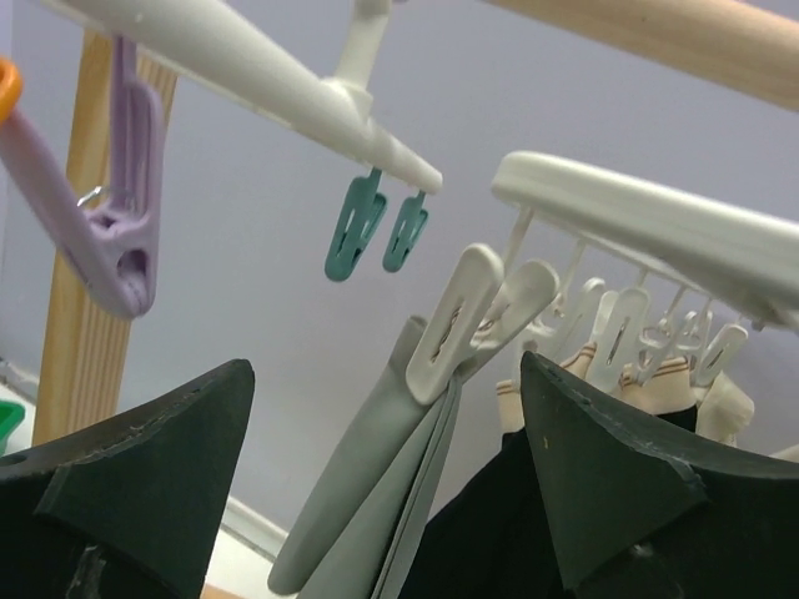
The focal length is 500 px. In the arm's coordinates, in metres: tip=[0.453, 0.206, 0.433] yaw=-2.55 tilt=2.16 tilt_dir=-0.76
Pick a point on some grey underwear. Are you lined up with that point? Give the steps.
Grey underwear: pixel (375, 498)
Where the gripper would land, going straight down: (338, 507)
Gap right in the image ≈ 0.011 m
Gap up in the image ≈ -0.002 m
Image right, in the arm's axes = (cos(yaw), sin(yaw)) = (cos(-2.55), sin(-2.55)) = (-0.830, -0.558)
Image up, in the arm's axes = (-sin(yaw), cos(yaw)) = (0.558, -0.830)
Move = gap right * image right + gap up * image up = 0.011 * (-0.830, -0.558) + (-0.002) * (0.558, -0.830) = (-0.010, -0.004) m
Goal = tip + move = (0.453, 0.206) + (-0.010, -0.004) = (0.443, 0.202) m
Length of the move = sqrt((-0.010)^2 + (-0.004)^2) = 0.011 m
Lined up (within 0.02 m)? 0.011 < 0.02, so yes
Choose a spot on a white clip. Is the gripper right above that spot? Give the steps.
White clip: pixel (456, 325)
Where the gripper would land, going straight down: (338, 507)
Gap right in the image ≈ 0.017 m
Gap up in the image ≈ 0.002 m
Image right, in the arm's axes = (cos(yaw), sin(yaw)) = (cos(-2.55), sin(-2.55)) = (-0.830, -0.558)
Image up, in the arm's axes = (-sin(yaw), cos(yaw)) = (0.558, -0.830)
Move = gap right * image right + gap up * image up = 0.017 * (-0.830, -0.558) + 0.002 * (0.558, -0.830) = (-0.013, -0.011) m
Goal = tip + move = (0.453, 0.206) + (-0.013, -0.011) = (0.440, 0.195) m
Length of the move = sqrt((-0.013)^2 + (-0.011)^2) = 0.017 m
Lined up (within 0.02 m)? 0.017 < 0.02, so yes
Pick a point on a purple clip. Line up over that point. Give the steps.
Purple clip: pixel (125, 237)
Where the gripper would land, going straight down: (338, 507)
Gap right in the image ≈ -0.071 m
Gap up in the image ≈ -0.021 m (measured in the arm's xy plane; from this camera angle, the point appears above the landing spot)
Image right, in the arm's axes = (cos(yaw), sin(yaw)) = (cos(-2.55), sin(-2.55)) = (-0.830, -0.558)
Image up, in the arm's axes = (-sin(yaw), cos(yaw)) = (0.558, -0.830)
Move = gap right * image right + gap up * image up = -0.071 * (-0.830, -0.558) + (-0.021) * (0.558, -0.830) = (0.047, 0.057) m
Goal = tip + move = (0.453, 0.206) + (0.047, 0.057) = (0.500, 0.263) m
Length of the move = sqrt(0.047^2 + 0.057^2) = 0.074 m
Lined up before moving (within 0.02 m)? 0.074 >= 0.02, so no
